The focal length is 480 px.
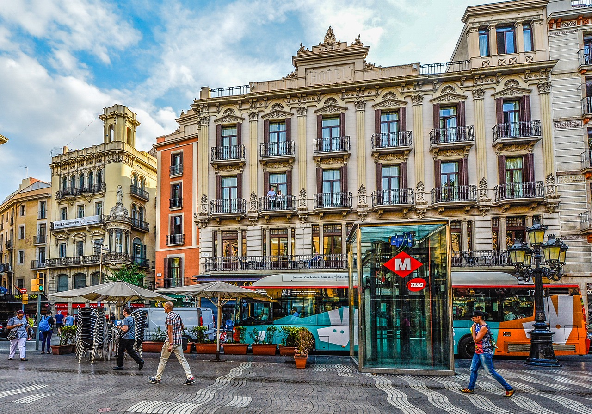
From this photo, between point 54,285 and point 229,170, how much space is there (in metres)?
25.8

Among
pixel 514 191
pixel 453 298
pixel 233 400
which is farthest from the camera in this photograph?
pixel 514 191

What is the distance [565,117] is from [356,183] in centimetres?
1297

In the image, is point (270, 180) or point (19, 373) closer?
point (19, 373)

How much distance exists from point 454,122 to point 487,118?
1.95 meters

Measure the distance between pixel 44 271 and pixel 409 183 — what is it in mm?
38014

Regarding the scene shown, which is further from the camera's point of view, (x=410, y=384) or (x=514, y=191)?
(x=514, y=191)

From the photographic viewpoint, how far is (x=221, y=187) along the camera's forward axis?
105 ft

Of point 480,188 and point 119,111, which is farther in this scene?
point 119,111

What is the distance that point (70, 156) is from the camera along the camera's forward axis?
47.6m

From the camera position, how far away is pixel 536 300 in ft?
53.0

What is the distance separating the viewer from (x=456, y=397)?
1043cm

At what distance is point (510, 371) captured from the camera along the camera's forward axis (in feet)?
47.4

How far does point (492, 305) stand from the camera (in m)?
18.8

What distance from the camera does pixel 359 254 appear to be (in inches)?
543

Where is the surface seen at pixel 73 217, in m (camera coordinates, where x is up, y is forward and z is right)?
(-1.06, 46.78, -21.69)

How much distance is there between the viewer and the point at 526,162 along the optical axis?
94.2 feet

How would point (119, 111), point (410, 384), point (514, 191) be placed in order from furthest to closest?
1. point (119, 111)
2. point (514, 191)
3. point (410, 384)

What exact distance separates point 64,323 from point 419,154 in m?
21.7

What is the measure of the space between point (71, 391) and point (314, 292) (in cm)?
1089

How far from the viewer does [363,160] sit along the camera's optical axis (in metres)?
30.2

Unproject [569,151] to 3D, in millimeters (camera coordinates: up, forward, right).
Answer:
(3273, 28438, 16199)

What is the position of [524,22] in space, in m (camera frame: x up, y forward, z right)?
(11.38, 29.72, 14.12)
